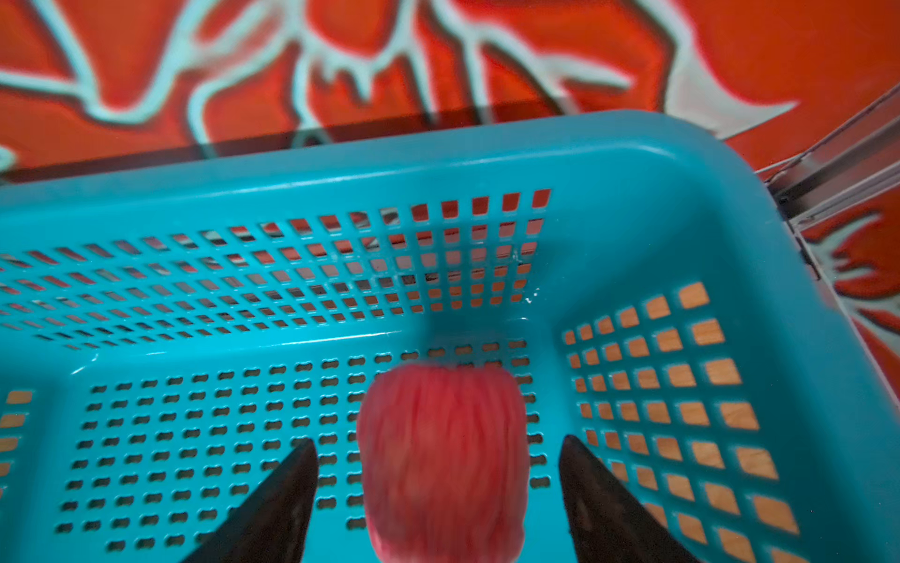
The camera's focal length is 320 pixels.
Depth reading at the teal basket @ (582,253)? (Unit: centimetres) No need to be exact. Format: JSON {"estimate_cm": 14}
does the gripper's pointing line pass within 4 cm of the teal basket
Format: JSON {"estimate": false}
